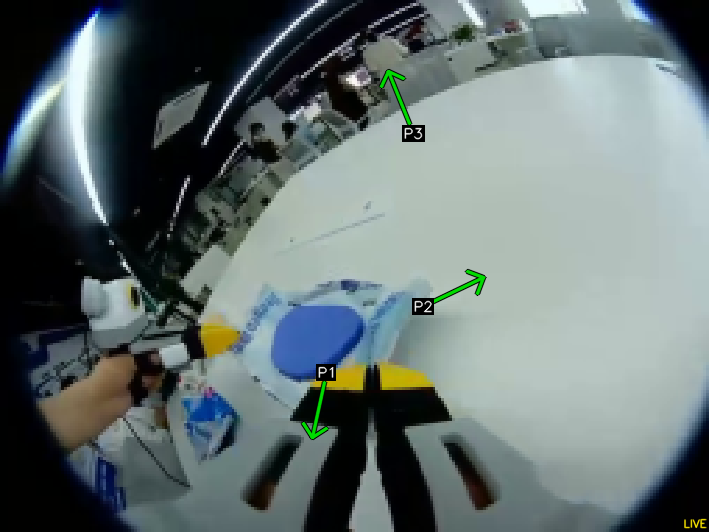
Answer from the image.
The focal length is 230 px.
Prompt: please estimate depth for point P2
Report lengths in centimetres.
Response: 16.7

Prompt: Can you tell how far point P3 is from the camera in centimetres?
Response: 106.5

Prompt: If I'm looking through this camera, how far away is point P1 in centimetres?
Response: 5.4

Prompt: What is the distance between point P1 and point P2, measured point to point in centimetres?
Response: 16.2

